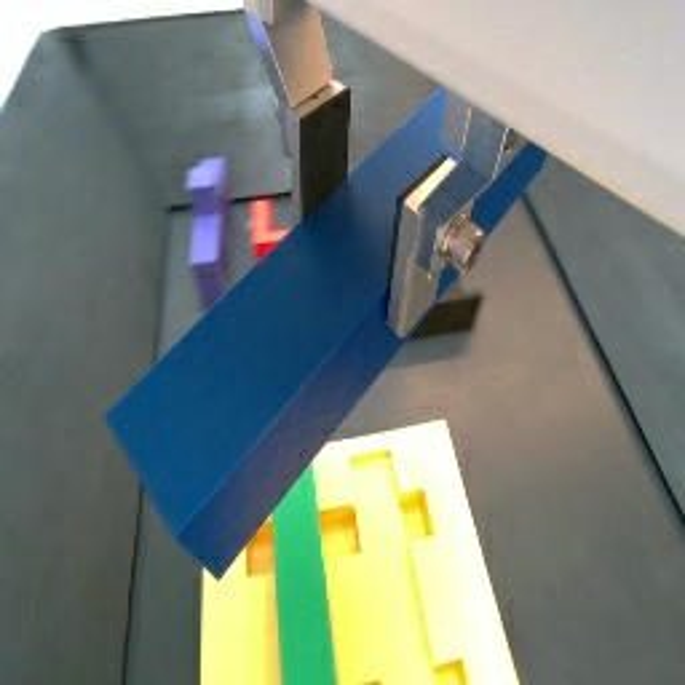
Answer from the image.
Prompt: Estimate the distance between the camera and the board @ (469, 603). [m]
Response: 0.330 meters

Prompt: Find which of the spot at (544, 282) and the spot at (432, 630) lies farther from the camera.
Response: the spot at (544, 282)

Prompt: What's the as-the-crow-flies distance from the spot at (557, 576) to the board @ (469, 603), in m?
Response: 0.119 meters

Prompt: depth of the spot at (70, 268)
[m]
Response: 0.450 meters

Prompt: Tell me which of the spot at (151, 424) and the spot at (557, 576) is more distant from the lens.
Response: the spot at (557, 576)

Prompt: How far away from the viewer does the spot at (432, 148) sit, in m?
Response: 0.183 meters

